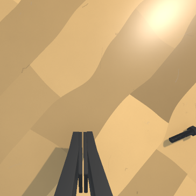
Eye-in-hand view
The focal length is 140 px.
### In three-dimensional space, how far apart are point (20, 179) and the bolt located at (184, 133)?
0.148 meters.

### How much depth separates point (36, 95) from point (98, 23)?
0.020 meters.

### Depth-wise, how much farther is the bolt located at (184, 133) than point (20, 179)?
0.031 meters.

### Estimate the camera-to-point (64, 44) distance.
0.127 meters.

